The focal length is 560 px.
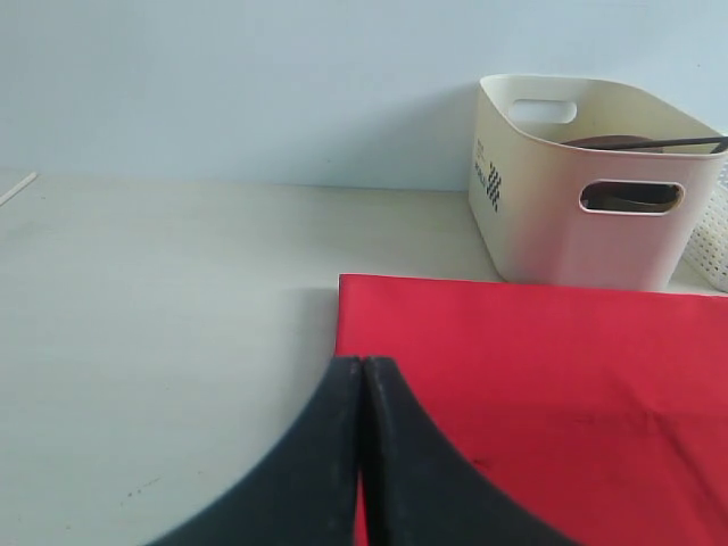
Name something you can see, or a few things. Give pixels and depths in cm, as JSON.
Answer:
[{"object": "bench", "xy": [172, 283], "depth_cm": 50.2}]

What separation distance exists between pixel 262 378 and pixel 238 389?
0.063 feet

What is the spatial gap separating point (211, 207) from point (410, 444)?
1.932 feet

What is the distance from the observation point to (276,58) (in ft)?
2.007

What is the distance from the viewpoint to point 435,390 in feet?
1.287

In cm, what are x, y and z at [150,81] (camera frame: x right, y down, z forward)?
(-23.3, -18.5, 62.4)

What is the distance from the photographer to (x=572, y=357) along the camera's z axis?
16.80 inches

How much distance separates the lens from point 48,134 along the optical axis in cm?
65.9

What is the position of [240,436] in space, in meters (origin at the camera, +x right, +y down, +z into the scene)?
(-0.077, 0.120, 0.358)

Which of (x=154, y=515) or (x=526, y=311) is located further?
(x=526, y=311)

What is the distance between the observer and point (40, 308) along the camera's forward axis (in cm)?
46.1

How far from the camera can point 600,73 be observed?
0.628 m

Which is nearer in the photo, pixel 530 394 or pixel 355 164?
pixel 530 394

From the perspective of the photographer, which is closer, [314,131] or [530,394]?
[530,394]

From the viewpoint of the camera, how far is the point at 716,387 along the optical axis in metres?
0.412

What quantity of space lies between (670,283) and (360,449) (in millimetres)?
539

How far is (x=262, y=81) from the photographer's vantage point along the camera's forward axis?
626mm

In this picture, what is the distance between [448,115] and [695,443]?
1.366ft
